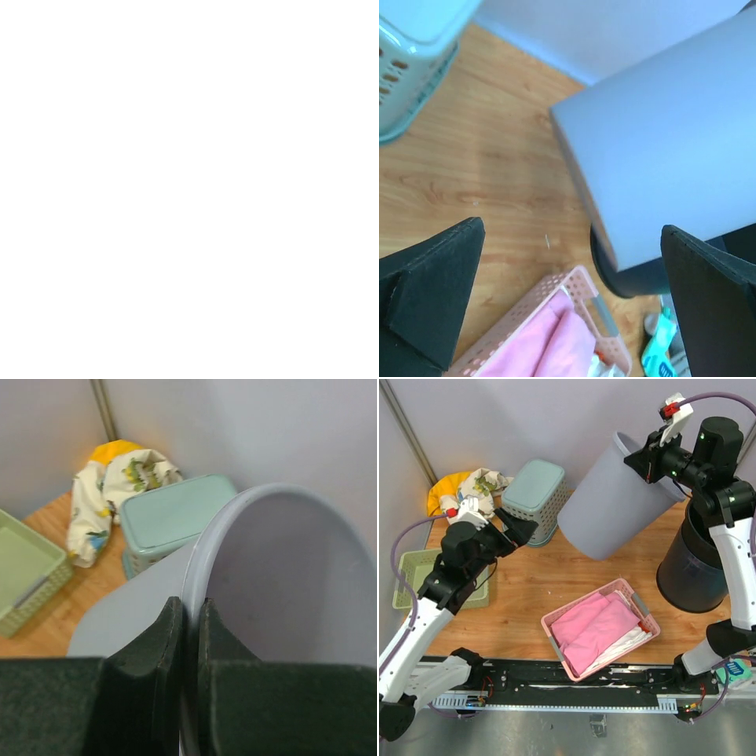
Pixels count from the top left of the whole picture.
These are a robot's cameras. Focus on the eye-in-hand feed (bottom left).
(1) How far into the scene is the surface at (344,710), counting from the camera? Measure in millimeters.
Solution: around 30 mm
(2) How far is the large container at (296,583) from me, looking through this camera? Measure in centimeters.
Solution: around 24.4 cm
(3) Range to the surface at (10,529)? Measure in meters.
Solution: around 0.806 m
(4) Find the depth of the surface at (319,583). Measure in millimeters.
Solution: around 239 mm
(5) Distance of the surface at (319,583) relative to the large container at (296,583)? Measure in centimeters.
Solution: around 1.8 cm
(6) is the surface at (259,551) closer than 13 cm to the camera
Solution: no
